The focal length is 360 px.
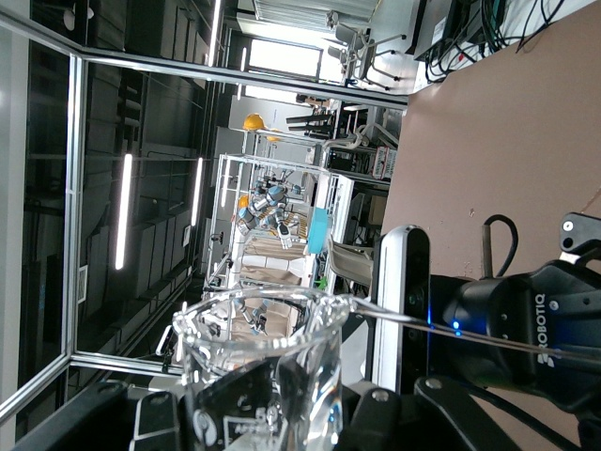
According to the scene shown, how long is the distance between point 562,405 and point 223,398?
0.567 feet

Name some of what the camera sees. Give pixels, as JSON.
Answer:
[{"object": "tipped glass beaker", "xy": [258, 363]}]

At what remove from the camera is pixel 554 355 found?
0.582ft

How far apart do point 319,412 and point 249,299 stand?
52 mm

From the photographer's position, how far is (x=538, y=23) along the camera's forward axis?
0.605 meters

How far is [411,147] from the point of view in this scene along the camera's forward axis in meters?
1.157

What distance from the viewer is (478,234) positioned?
684mm

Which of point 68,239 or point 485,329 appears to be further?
point 68,239

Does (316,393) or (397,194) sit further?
(397,194)

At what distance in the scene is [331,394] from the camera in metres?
0.106

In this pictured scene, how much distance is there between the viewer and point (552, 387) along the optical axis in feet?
0.585

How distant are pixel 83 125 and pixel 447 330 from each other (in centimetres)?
143.1

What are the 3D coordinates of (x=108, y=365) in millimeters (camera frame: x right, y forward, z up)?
(-772, 1432, -552)

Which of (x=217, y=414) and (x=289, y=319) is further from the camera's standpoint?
(x=289, y=319)

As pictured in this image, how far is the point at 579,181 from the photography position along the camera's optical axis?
46.1cm

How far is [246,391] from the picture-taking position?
9.8 centimetres

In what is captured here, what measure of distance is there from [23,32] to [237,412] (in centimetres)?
135.7

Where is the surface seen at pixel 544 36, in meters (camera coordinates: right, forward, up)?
(0.388, 0.579, 0.307)
